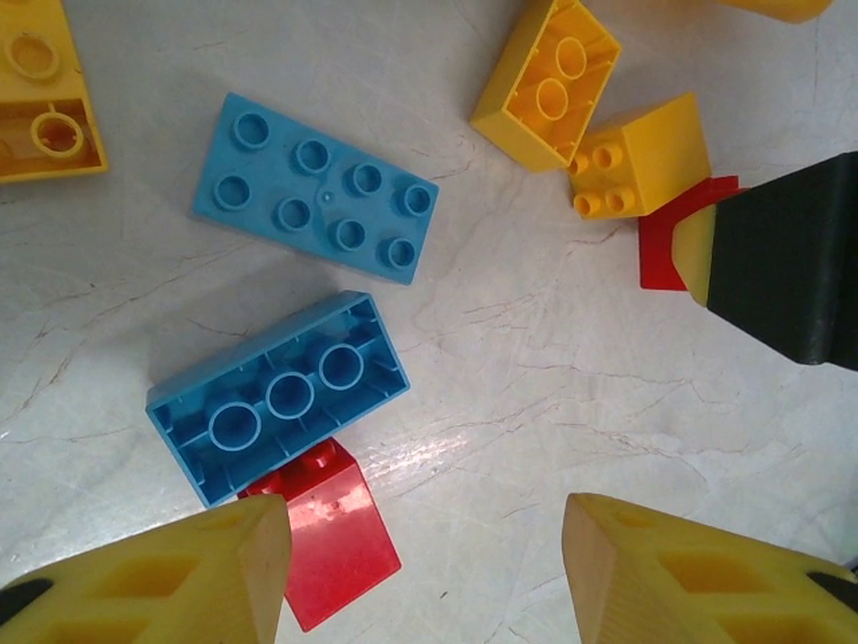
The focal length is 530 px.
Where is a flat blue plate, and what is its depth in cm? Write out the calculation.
Pixel: (315, 188)
Edges: (208, 152), (428, 226)
Span in the image = √((428 − 208)² + (226 − 152)²) = 232 px
Physical span ≈ 6.3 cm
Distance from the camera = focal length × physical span ÷ span in the image = 530 × 6.3 ÷ 232 = 14.4 cm
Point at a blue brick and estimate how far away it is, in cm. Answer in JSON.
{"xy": [275, 395], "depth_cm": 14.5}
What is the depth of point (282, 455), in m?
0.141
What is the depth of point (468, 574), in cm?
20.4
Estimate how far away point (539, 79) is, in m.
0.172
